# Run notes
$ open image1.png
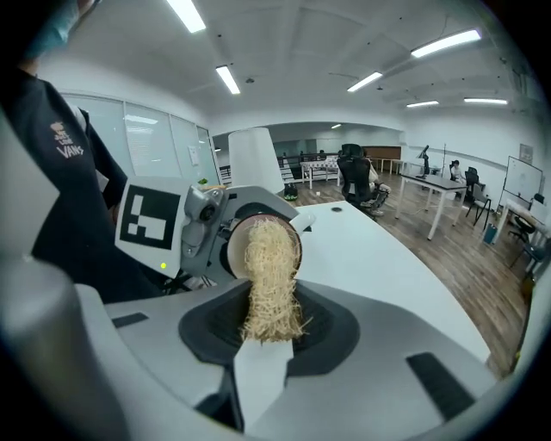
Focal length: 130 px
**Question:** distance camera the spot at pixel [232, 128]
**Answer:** ~12.2 feet

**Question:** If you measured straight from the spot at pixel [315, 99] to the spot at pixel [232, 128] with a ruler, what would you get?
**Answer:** ~9.6 feet

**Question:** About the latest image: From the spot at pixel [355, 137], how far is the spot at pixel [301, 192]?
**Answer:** ~12.5 feet

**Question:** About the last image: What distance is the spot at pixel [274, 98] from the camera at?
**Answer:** ~10.8 feet

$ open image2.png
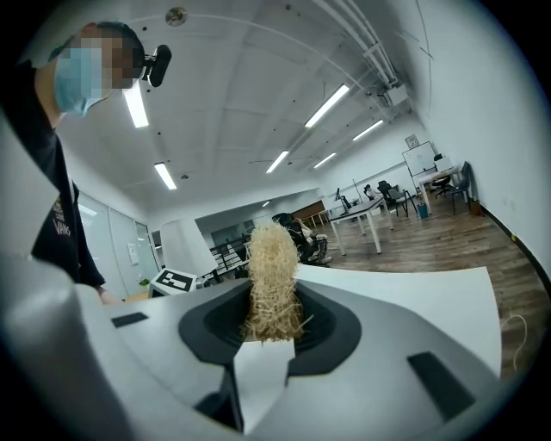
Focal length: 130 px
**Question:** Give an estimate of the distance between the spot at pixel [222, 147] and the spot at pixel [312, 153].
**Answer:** ~12.7 feet

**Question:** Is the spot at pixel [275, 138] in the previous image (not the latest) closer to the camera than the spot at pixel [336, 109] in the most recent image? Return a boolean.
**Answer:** False

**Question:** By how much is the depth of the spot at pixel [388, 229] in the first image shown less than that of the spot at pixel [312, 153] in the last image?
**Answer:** 12.5 feet

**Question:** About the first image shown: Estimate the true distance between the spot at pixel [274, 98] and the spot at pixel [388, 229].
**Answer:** ~15.2 feet

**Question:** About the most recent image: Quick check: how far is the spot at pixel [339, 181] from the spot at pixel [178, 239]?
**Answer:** ~22.3 feet

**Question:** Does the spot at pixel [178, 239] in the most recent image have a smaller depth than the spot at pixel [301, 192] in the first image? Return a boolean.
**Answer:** True

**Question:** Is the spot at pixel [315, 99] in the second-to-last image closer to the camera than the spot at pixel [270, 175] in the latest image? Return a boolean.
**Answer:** True

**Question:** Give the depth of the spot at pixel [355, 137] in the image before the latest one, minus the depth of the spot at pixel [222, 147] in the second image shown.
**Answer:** 3.3 feet

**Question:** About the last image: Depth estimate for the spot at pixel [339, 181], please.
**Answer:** ~19.3 feet

